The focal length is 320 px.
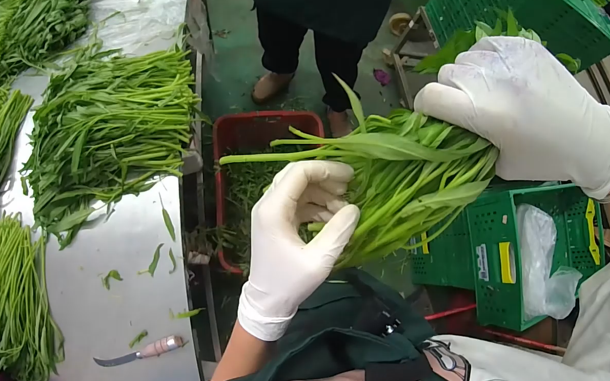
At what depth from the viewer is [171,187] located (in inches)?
21.94

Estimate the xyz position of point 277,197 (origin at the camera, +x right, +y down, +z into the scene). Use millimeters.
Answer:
(-20, 5, 224)

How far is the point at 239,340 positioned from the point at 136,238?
37.4 centimetres

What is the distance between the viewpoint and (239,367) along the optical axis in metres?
0.262

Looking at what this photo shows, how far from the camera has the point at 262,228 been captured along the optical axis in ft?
0.747

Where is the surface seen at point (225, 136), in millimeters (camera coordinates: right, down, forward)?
(-299, -209, 1162)

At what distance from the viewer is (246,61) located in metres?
1.511

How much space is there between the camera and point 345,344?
26.7 centimetres

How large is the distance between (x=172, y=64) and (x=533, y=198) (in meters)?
1.267

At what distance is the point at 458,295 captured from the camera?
50.80 inches

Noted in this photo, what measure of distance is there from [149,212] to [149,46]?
0.397 m

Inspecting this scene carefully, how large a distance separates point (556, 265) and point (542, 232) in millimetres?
420

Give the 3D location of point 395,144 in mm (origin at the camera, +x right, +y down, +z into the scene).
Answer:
(53, -28, 177)

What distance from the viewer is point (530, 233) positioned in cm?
71.3

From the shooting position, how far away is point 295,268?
8.39 inches

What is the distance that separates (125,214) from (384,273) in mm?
1164

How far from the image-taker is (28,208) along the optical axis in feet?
1.644
